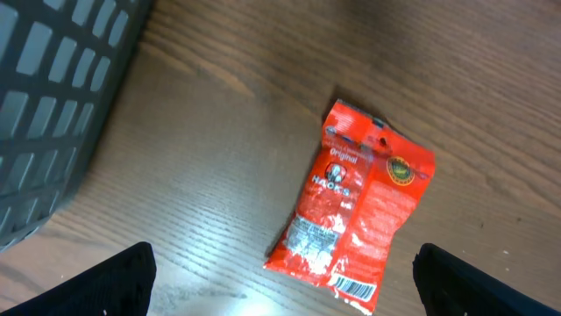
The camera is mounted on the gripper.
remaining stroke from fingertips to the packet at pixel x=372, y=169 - 14.5 centimetres.
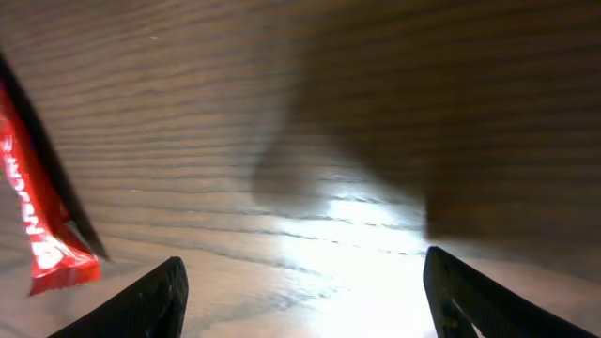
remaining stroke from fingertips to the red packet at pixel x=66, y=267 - 4.7 centimetres.
